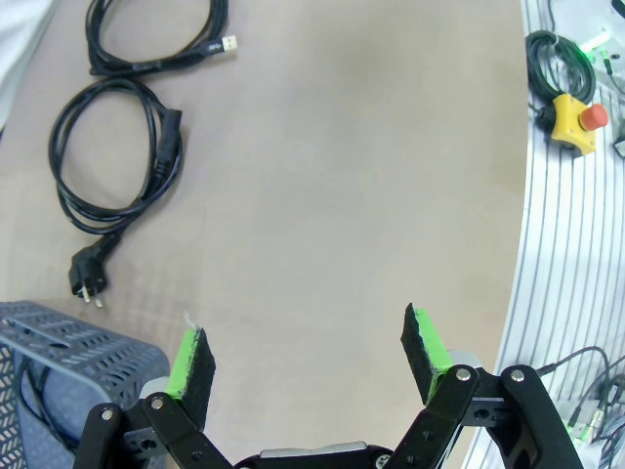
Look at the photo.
Please tell me the depth of the plug-ended coil @ (62, 147) as seen from the camera. Use m. Digits only.

0.293

Please tell me the depth of the spot at (375, 26) as seen from the camera. Use m. Digits only.

0.315

Please tell me the depth of the spot at (237, 64) as seen from the camera. Use m. Digits only.

0.308

Please tell me the depth of the spot at (574, 289) as seen from the camera. Use m. Digits only.

0.464

